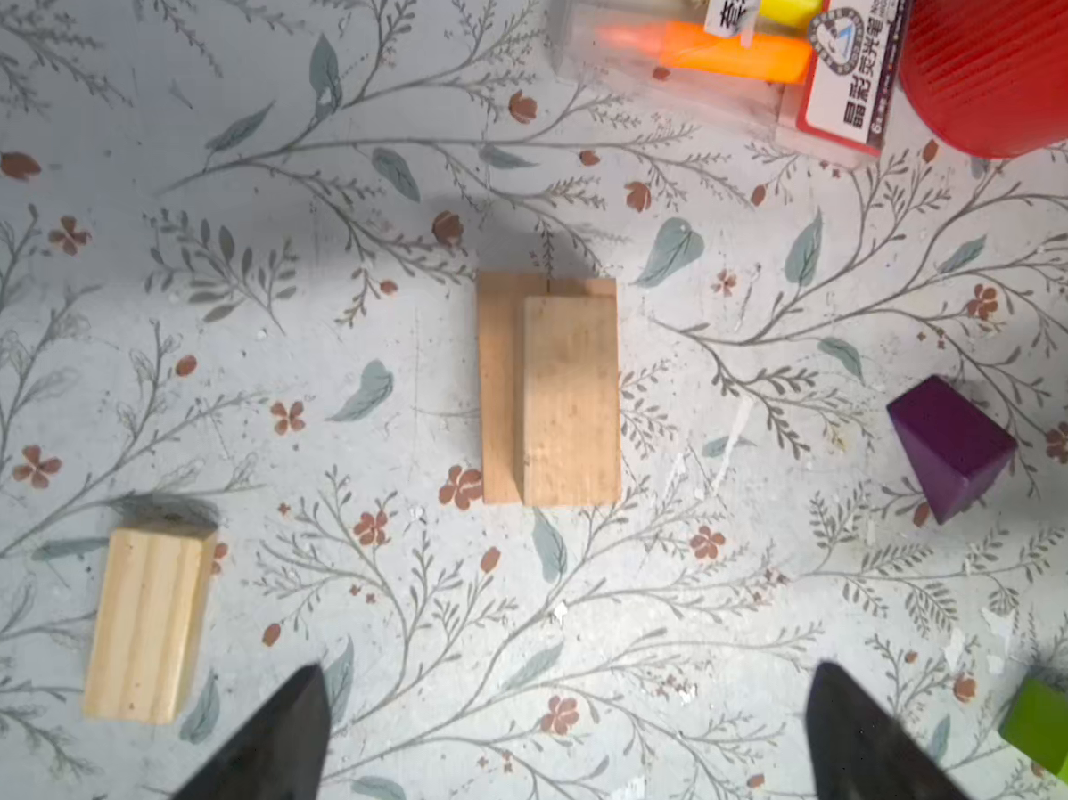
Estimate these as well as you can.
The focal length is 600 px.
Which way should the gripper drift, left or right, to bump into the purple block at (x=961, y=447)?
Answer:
Right.
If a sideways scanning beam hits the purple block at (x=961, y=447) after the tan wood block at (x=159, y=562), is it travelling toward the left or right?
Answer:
Right.
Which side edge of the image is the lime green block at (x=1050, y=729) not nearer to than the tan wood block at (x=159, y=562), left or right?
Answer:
Left.
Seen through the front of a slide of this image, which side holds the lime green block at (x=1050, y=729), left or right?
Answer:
Right.
